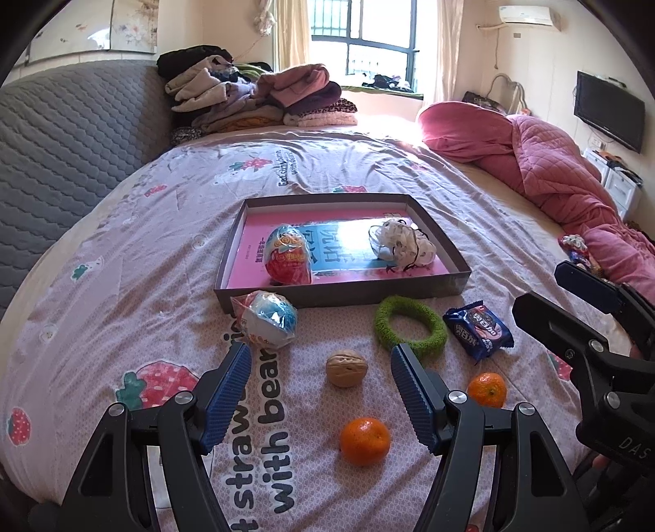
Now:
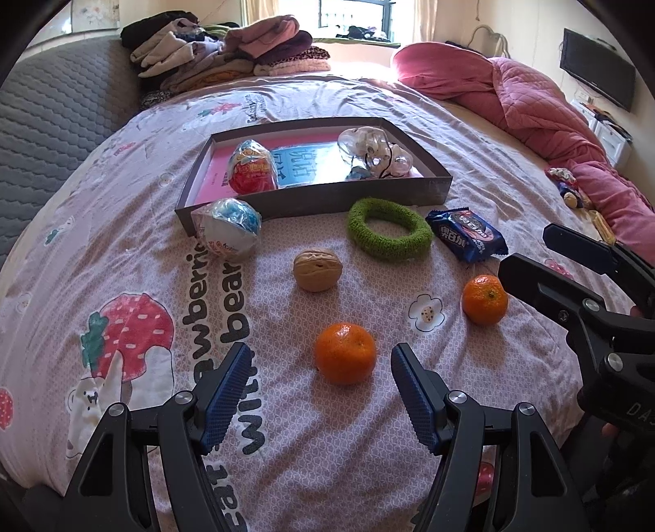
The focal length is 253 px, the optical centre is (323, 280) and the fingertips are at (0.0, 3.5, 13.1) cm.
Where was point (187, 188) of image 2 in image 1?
[223, 263]
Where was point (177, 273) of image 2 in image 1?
[215, 352]
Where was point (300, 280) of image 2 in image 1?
[331, 377]
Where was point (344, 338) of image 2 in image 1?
[366, 432]
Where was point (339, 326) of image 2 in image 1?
[363, 422]
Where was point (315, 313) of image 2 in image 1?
[341, 405]
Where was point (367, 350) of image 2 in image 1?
[383, 442]
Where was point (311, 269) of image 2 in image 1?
[342, 371]
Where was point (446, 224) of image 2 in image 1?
[461, 323]
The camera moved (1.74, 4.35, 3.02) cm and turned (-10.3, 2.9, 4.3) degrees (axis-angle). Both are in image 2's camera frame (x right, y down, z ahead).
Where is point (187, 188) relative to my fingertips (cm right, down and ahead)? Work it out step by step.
Same point in image 1: (223, 263)
Lens distortion: too large to triangulate
Estimated depth ≈ 24.8 cm
Right of the camera ≈ -15.7 cm
Down from the camera ≈ -10.7 cm
From the fingertips = (right, down, depth) - fingertips = (-15.7, -10.7, 24.8) - (0.0, 3.5, 13.1) = (-15.7, -14.2, 11.7) cm
Between the fingers? no
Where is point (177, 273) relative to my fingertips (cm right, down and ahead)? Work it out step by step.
Same point in image 1: (215, 352)
Lens distortion: too large to triangulate
Estimated depth ≈ 20.1 cm
Right of the camera ≈ -13.2 cm
Down from the camera ≈ -0.7 cm
From the fingertips = (right, down, depth) - fingertips = (-13.2, -0.7, 20.1) - (0.0, 3.5, 13.1) = (-13.2, -4.2, 7.0) cm
Between the fingers? no
